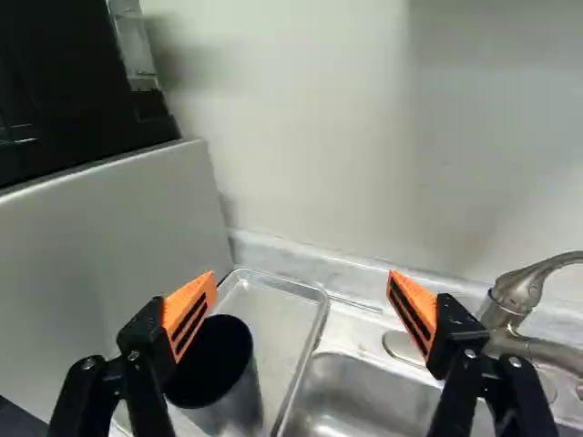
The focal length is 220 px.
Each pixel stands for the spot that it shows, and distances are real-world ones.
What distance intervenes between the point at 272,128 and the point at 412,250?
341 millimetres

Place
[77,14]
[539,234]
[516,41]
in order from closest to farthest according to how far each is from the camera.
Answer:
[77,14] → [516,41] → [539,234]

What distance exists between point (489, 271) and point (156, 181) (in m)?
0.55

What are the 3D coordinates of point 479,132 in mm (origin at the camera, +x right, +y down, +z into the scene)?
(242, -128, 289)

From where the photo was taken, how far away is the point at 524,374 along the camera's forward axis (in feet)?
0.30

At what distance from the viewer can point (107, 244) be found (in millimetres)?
257

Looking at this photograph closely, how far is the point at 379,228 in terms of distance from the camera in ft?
1.35

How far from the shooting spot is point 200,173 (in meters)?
0.37

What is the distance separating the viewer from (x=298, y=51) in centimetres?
31.7

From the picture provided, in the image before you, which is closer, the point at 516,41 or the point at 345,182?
the point at 516,41

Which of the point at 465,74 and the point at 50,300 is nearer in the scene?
the point at 50,300

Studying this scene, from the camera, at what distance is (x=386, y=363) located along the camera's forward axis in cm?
36.8

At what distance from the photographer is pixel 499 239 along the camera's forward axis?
0.35 metres

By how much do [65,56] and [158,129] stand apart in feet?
0.38

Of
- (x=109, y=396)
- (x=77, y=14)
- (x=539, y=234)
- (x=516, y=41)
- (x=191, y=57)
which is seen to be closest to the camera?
(x=109, y=396)

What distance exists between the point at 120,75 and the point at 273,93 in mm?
205

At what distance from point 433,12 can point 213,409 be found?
0.48 meters

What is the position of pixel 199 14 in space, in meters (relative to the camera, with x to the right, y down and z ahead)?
(-0.158, -0.339, 0.338)

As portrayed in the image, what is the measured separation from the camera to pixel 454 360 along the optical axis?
102 millimetres

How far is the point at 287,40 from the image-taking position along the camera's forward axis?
1.034ft

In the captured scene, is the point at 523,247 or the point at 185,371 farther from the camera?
the point at 523,247

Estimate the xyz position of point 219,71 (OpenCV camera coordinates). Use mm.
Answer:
(-137, -268, 372)

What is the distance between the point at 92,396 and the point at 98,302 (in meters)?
0.23
